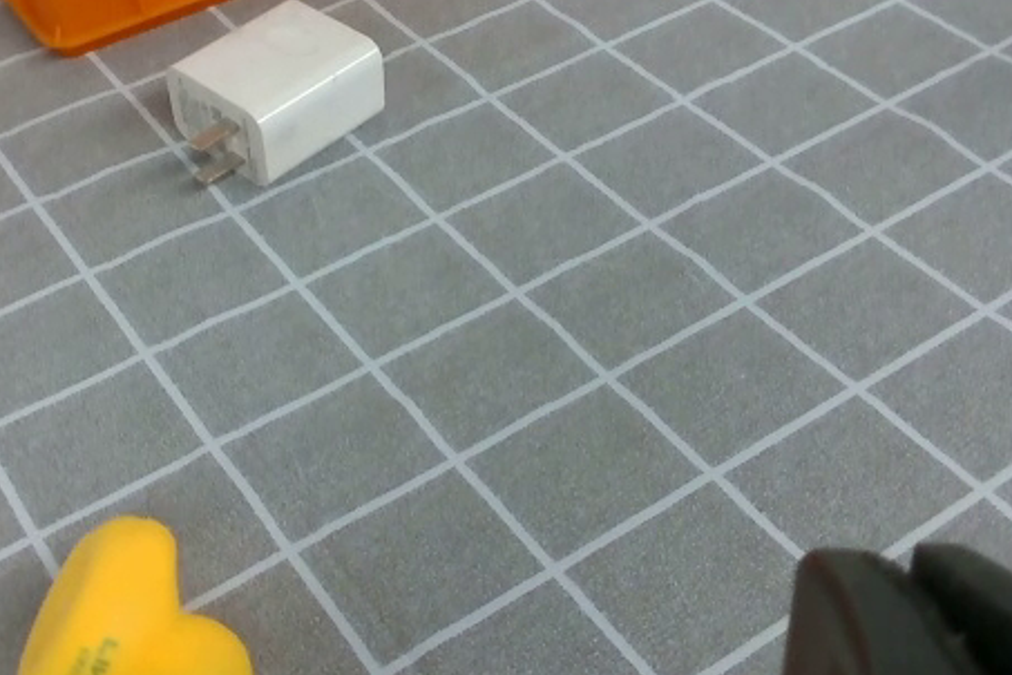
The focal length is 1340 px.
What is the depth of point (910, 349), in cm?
35.9
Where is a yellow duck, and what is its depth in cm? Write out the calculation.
Pixel: (135, 667)
Opposite edges: (39, 615), (248, 660)
Span in pixels = √((248 - 39)² + (660 - 615)²) = 214 px
True span ≈ 4.4 cm
Depth = focal length · true span / span in pixels = 1340 · 4.4 / 214 = 27.6 cm
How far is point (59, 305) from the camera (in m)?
0.39
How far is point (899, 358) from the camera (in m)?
0.36
